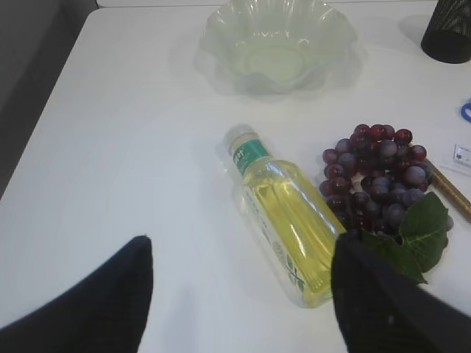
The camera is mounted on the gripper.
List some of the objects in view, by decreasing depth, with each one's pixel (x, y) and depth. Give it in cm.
pale green glass bowl: [271, 46], 58.2 cm
black mesh cup: [447, 38], 52.8 cm
blue scissors: [466, 110], 48.7 cm
clear plastic object: [458, 160], 41.0 cm
dark red grape bunch: [373, 175], 39.4 cm
brown wooden stick: [462, 204], 38.7 cm
yellow liquid bottle: [298, 224], 32.3 cm

